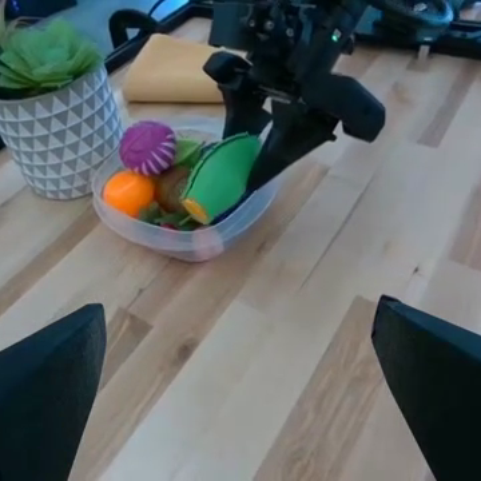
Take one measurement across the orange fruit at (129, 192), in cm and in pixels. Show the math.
Physical span: about 5.2 cm
Edge pixels: (104, 184), (154, 201)
Span in pixels = sqrt((154 - 104)^2 + (201 - 184)^2) = 53 px
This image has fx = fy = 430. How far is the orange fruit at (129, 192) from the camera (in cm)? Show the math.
Distance = focal length * physical span / span in pixels = 430 * 5.2 / 53 = 42.2 cm
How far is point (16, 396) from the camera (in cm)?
6.5
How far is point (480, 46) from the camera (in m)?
0.581
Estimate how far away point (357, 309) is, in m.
0.359
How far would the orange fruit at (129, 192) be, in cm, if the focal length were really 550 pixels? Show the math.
Distance = focal length * physical span / span in pixels = 550 * 5.2 / 53 = 54.0 cm
